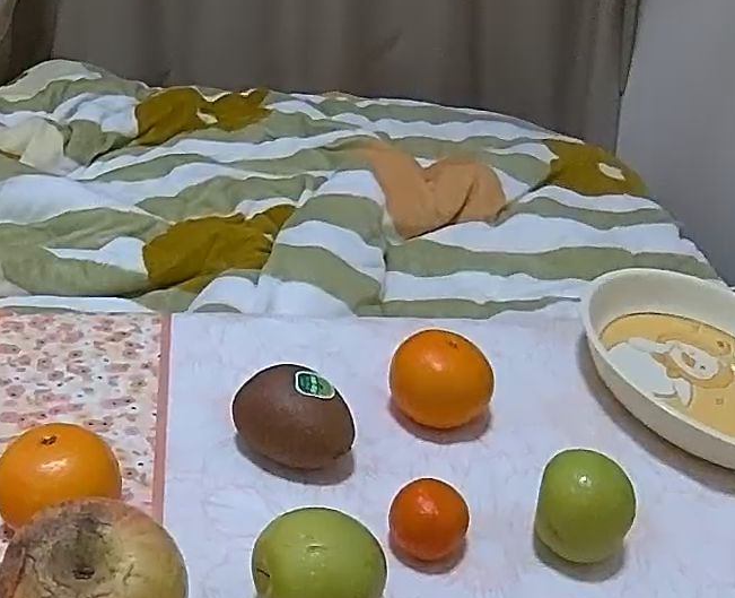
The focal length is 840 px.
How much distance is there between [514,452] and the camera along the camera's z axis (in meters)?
0.460

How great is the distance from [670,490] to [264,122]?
1.014 m

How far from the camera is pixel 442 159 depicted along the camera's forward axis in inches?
50.74

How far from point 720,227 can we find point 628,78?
404mm

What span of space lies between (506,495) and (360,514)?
82mm

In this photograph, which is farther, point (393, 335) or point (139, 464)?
point (393, 335)

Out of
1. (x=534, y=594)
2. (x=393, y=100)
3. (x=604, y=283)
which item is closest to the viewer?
(x=534, y=594)

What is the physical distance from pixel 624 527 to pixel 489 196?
842 mm

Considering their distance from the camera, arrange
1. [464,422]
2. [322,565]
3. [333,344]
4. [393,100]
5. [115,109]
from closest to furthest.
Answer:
[322,565] → [464,422] → [333,344] → [115,109] → [393,100]

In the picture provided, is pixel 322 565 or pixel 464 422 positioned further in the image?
pixel 464 422

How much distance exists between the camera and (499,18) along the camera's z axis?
1670 millimetres

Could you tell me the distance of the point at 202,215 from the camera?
1065 millimetres

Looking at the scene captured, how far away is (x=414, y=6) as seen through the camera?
63.38 inches

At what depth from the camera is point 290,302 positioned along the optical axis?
829mm

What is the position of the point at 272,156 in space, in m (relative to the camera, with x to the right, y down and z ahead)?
(-0.131, -0.208, 1.220)

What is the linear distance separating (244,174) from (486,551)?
83.5 cm

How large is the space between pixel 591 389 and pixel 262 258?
477 millimetres

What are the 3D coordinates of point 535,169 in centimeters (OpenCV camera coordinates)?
(26.5, -20.7, 129.3)

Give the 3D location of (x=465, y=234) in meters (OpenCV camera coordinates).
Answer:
(0.132, -0.087, 1.121)

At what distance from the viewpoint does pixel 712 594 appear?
1.286ft

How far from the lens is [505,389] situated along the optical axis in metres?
0.510

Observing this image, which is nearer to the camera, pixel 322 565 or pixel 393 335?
pixel 322 565

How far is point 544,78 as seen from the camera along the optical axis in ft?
5.701
